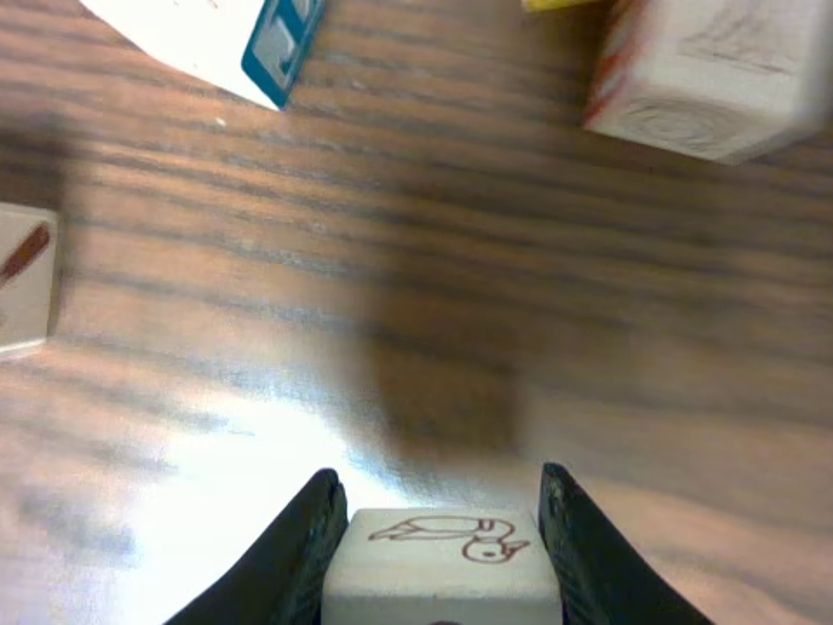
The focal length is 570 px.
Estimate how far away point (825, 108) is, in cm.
12.5
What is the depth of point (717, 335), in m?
0.128
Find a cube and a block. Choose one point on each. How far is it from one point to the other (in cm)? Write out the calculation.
Cube: pixel (236, 42), depth ~ 9.1 cm
Block: pixel (445, 565), depth ~ 7.6 cm
Gap in the image plane ~ 8.5 cm
Depth gap = 9.1 - 7.6 = 1.5 cm
Straight-line distance = sqrt(gap in the image plane**2 + depth gap**2) = sqrt(8.5**2 + 1.5**2) = 8.6 cm
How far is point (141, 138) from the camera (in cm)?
12.4
